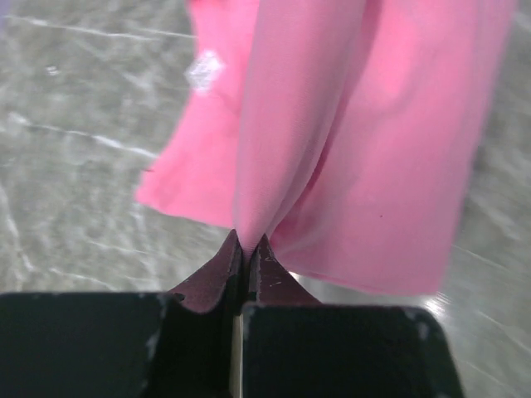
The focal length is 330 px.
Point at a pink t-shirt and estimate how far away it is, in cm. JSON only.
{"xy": [373, 141], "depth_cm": 21.6}
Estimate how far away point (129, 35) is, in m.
0.296
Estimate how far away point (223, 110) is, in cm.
26.0
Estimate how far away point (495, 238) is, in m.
0.212
